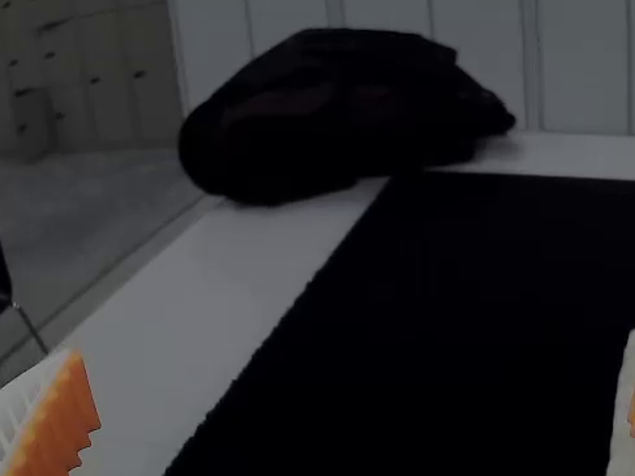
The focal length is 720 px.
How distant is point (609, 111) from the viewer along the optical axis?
10.600ft

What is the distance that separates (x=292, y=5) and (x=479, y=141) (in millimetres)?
2720

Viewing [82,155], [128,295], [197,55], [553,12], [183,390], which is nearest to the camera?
[183,390]

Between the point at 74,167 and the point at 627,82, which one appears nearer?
the point at 627,82

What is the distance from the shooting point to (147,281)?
0.725m

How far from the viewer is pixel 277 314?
63.2cm

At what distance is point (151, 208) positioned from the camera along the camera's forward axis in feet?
10.940

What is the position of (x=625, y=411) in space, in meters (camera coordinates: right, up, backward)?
(0.197, -0.112, -0.417)

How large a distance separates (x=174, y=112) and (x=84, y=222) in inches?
41.22

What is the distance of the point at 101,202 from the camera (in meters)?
3.503

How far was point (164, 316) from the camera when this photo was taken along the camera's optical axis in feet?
2.134

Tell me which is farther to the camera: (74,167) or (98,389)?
(74,167)

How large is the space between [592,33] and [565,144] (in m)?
2.420

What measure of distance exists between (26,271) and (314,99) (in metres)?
2.348

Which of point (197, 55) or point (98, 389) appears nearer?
point (98, 389)

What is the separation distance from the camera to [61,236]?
3.120 m

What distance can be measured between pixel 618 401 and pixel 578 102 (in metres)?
3.133

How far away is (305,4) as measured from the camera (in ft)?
11.537

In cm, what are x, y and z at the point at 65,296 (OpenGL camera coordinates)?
(-95.5, -21.5, -254.2)

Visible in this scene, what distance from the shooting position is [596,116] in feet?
10.711

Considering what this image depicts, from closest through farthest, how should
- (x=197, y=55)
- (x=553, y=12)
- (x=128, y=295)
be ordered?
(x=128, y=295)
(x=553, y=12)
(x=197, y=55)

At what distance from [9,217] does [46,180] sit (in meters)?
0.579

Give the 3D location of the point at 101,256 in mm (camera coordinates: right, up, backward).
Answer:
(-905, -72, -2862)
